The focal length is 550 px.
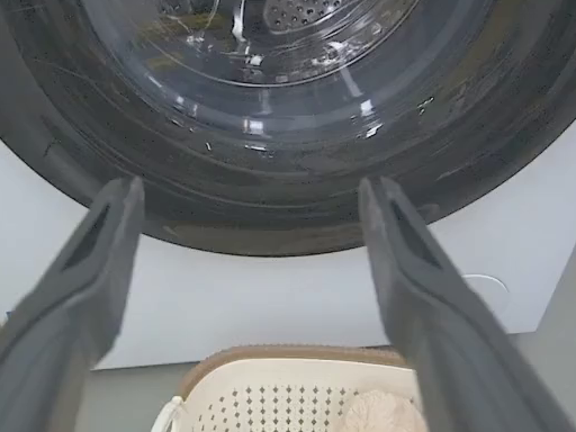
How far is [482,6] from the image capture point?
0.415m

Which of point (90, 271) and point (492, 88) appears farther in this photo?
point (492, 88)

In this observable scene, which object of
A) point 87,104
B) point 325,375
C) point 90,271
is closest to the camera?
point 90,271

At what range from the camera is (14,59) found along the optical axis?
1.186 ft

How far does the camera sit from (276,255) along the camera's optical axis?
0.498 meters

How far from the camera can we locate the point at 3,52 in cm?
35.7

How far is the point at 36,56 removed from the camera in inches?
14.49

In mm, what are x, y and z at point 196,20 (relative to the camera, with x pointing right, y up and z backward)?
(-75, 157, -430)

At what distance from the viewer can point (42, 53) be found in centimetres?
36.9

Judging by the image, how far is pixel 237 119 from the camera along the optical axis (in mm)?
467

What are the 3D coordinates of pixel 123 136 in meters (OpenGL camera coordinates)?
(-0.129, 0.061, -0.420)

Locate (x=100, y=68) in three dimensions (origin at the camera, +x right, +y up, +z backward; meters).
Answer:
(-0.142, 0.111, -0.402)

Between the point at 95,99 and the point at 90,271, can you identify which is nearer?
the point at 90,271

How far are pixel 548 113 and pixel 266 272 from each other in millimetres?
297

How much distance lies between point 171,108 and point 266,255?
0.506 feet

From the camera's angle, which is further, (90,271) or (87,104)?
(87,104)

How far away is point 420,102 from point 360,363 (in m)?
0.241

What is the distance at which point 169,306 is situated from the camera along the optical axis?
584 mm

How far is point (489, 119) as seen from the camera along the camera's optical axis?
431mm

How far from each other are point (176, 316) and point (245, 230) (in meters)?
0.172

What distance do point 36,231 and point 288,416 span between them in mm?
303

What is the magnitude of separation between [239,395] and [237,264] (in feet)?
0.404

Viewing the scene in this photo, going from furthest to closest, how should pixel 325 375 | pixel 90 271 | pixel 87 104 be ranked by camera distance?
pixel 325 375 → pixel 87 104 → pixel 90 271
